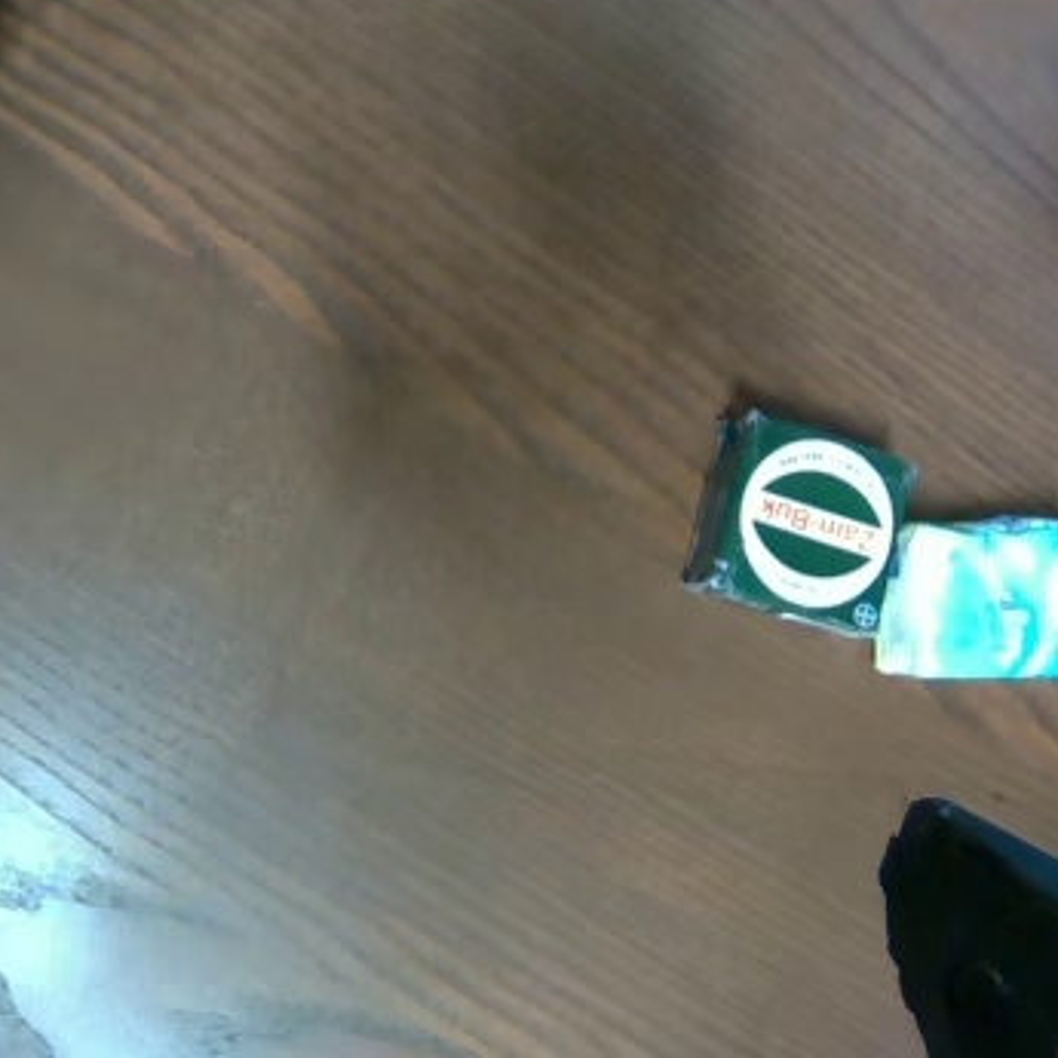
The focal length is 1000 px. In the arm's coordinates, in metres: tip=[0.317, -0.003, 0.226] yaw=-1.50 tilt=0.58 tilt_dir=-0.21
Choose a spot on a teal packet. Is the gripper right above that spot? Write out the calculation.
Teal packet: pixel (992, 614)
Spot straight below the gripper: (266, 682)
Error right in the image: about 0.239 m
Error up in the image: about 0.023 m
Image right, in the arm's axes = (cos(yaw), sin(yaw)) = (cos(-1.50), sin(-1.50)) = (0.071, -0.997)
Image up, in the arm's axes = (-sin(yaw), cos(yaw)) = (0.997, 0.071)
Move = error right * image right + error up * image up = 0.239 * (0.071, -0.997) + 0.023 * (0.997, 0.071) = (0.040, -0.237) m
New position = tip + move = (0.317, -0.003) + (0.040, -0.237) = (0.357, -0.240) m
Distance to move = sqrt(0.040^2 + (-0.237)^2) = 0.240 m
Lined up (within 0.02 m)? 0.240 >= 0.02, so no
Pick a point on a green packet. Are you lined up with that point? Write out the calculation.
Green packet: pixel (801, 510)
Spot straight below the gripper: (266, 682)
Error right in the image: about 0.174 m
Error up in the image: about 0.058 m
Image right, in the arm's axes = (cos(yaw), sin(yaw)) = (cos(-1.50), sin(-1.50)) = (0.071, -0.997)
Image up, in the arm's axes = (-sin(yaw), cos(yaw)) = (0.997, 0.071)
Move = error right * image right + error up * image up = 0.174 * (0.071, -0.997) + 0.058 * (0.997, 0.071) = (0.070, -0.169) m
New position = tip + move = (0.317, -0.003) + (0.070, -0.169) = (0.387, -0.172) m
Distance to move = sqrt(0.070^2 + (-0.169)^2) = 0.183 m
Lined up (within 0.02 m)? 0.183 >= 0.02, so no
